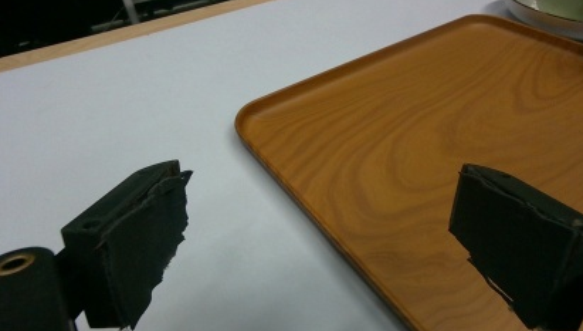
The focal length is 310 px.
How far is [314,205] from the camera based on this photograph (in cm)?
20.7

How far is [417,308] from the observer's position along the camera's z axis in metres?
0.162

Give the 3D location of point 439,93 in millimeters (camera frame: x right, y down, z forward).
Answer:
(142, -69, 295)

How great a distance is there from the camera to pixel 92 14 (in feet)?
4.923

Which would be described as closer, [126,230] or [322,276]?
[126,230]

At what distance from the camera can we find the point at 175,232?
0.086m

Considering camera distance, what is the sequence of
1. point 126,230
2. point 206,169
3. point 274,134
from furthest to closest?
point 274,134, point 206,169, point 126,230

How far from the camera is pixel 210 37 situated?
0.393m

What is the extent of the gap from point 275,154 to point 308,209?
0.062 metres

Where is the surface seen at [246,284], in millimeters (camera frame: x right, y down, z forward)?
(-26, 68, 175)

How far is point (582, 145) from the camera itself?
0.243 m

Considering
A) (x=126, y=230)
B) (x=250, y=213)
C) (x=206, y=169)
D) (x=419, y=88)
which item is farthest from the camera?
(x=419, y=88)

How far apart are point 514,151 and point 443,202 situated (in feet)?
0.284

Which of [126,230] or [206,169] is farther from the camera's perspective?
[206,169]

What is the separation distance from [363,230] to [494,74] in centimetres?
24.5

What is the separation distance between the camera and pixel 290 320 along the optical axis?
0.530 feet

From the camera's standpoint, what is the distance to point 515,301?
0.075 m

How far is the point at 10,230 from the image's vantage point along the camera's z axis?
7.98 inches

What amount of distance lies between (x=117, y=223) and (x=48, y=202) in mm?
209

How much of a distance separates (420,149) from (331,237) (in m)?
0.111

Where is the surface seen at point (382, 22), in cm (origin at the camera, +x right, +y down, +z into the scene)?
(12.3, -19.4, 41.5)

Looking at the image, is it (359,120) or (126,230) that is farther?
(359,120)
